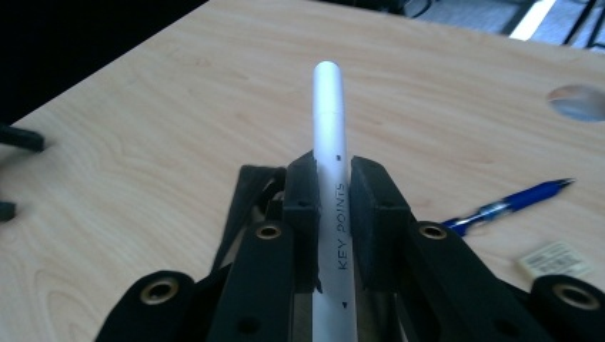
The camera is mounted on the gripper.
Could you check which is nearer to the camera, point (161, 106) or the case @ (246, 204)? the case @ (246, 204)
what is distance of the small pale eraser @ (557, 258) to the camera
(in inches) 7.7 in
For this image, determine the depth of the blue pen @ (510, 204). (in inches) 8.5 in
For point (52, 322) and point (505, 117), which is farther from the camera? point (505, 117)
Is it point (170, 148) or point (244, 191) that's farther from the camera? point (170, 148)
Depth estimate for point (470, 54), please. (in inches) 13.3 in
